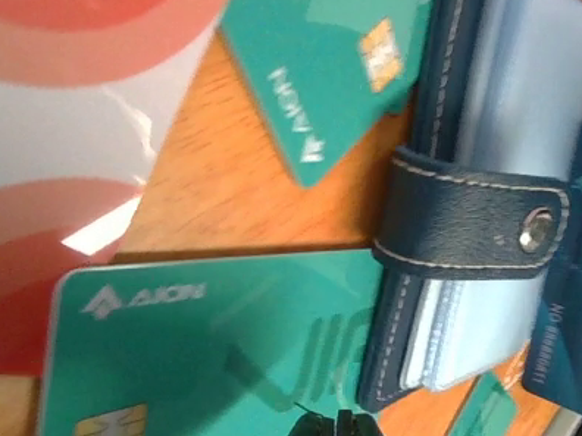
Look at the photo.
<question>distance from camera to the spot at (171, 168)?</question>
<answer>roughly 79 millimetres</answer>
<question>How far back from the lens is the spot at (444, 204)?</question>
<answer>roughly 100 millimetres</answer>
<question>From this vantage point, how far off is the spot at (554, 278)?</question>
<answer>roughly 159 millimetres</answer>
<question>What's the distance to the spot at (443, 222) from the camera position?</question>
<answer>roughly 101 millimetres</answer>
<question>Estimate depth: the spot at (275, 276).</question>
<answer>roughly 98 millimetres</answer>
<question>the depth at the spot at (437, 353)?</question>
<answer>roughly 131 millimetres</answer>
<question>what is distance of the spot at (509, 85) to the camera</question>
<answer>roughly 117 millimetres</answer>
